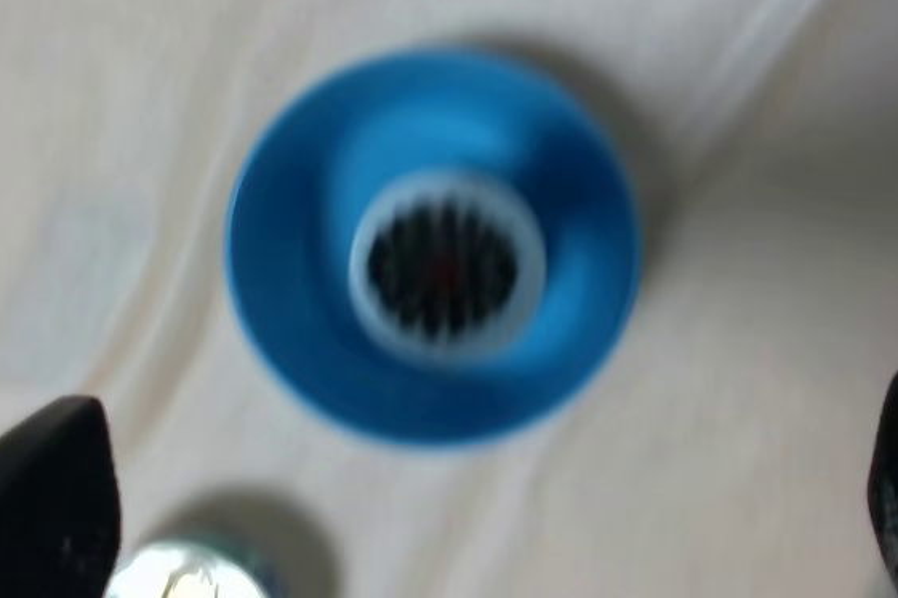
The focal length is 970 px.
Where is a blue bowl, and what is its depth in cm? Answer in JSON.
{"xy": [394, 117], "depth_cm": 30.0}
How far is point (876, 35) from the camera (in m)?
0.314
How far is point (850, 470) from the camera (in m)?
0.311
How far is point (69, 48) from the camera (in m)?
0.311
